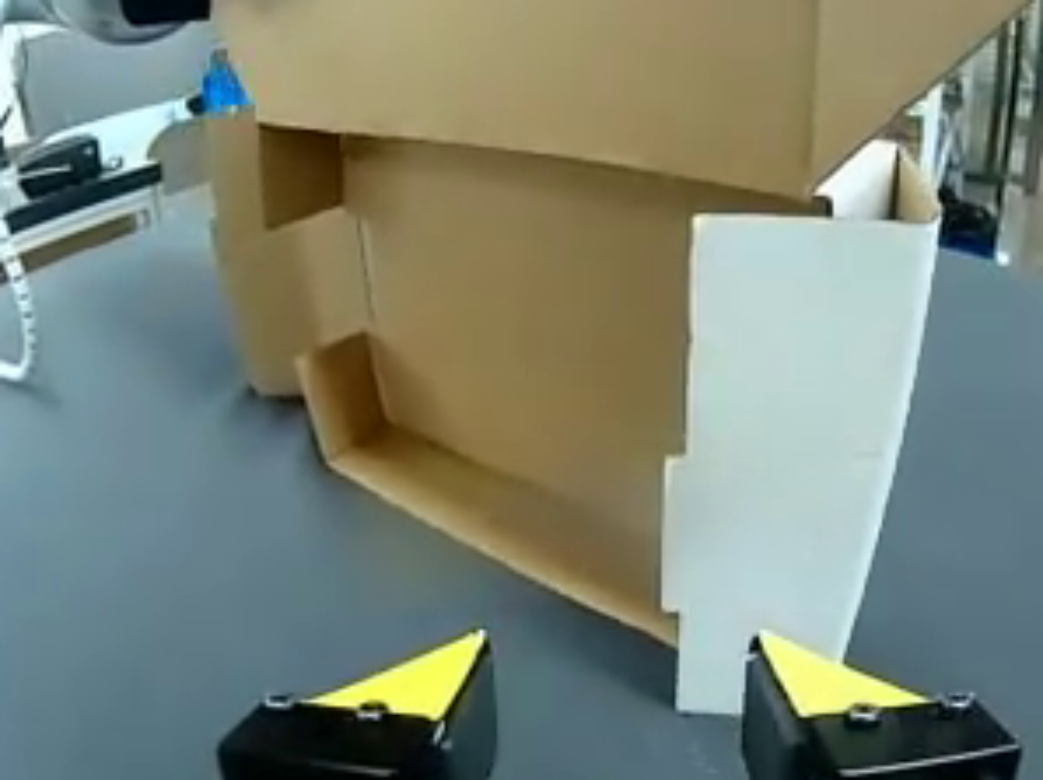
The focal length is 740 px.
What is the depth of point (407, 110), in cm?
16.7
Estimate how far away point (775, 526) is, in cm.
14.2
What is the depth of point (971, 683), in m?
0.180
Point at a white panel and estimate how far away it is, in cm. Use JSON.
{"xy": [796, 421], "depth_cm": 13.0}
